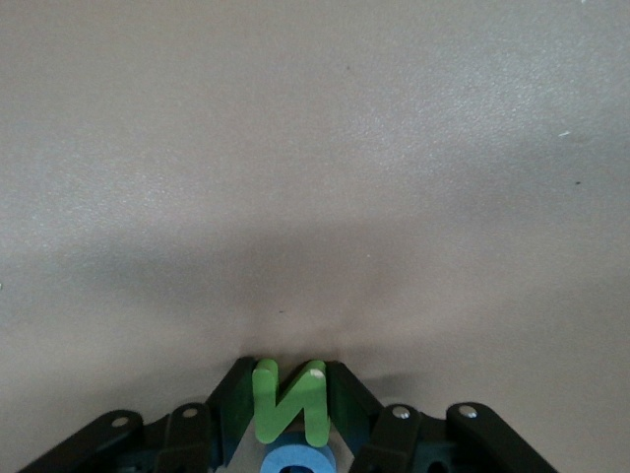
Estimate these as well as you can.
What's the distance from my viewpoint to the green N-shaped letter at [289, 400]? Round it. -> 14cm
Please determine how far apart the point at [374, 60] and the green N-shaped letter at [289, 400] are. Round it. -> 13cm
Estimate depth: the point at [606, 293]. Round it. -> 14cm
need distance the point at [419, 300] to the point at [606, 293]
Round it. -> 7cm
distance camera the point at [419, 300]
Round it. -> 15cm
